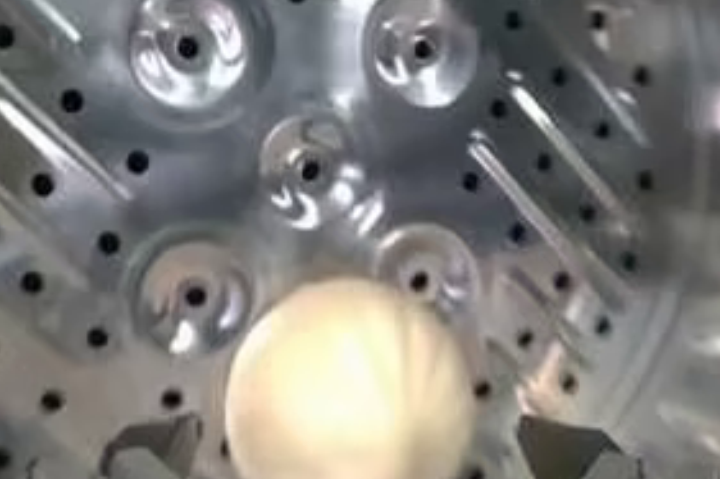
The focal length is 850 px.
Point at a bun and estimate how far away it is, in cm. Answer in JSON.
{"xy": [352, 393], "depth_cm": 22.6}
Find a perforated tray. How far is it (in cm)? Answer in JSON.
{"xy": [262, 119], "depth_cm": 25.0}
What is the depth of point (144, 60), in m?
0.239
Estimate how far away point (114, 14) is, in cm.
23.4
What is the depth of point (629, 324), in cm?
28.8
